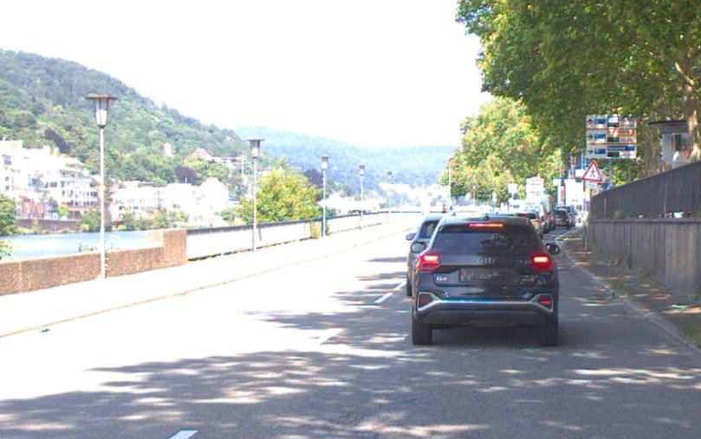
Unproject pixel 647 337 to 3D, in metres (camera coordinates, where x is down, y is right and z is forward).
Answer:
(1.47, 3.87, 18.00)

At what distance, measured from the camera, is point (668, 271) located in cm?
2912

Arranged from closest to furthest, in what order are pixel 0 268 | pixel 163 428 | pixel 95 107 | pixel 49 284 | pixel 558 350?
pixel 163 428
pixel 558 350
pixel 0 268
pixel 49 284
pixel 95 107

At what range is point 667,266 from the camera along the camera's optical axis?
29.1 metres

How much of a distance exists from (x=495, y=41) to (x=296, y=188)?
22.7 metres

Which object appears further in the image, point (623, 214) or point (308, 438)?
point (623, 214)

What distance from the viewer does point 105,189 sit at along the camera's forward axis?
34834 millimetres

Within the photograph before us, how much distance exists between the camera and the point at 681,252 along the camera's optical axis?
2704 centimetres

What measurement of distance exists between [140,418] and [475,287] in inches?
241

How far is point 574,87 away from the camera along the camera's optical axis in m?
52.1

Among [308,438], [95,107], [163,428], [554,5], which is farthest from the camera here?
[554,5]

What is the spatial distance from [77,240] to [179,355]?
23.4 meters

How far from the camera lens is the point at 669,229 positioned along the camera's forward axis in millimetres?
29064

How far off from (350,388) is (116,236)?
28.0 metres

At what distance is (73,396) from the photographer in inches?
493

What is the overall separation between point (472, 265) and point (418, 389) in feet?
12.4

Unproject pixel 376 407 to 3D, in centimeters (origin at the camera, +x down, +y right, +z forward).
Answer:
(147, 22, 1152)

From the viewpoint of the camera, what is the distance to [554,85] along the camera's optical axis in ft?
168

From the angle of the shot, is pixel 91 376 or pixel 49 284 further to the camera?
pixel 49 284

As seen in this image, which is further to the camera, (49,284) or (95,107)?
(95,107)

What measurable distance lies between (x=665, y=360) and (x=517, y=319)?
1.96 m

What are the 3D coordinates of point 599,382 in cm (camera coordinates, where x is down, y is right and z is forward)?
(146, 232, 1297)

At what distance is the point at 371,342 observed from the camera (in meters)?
17.0
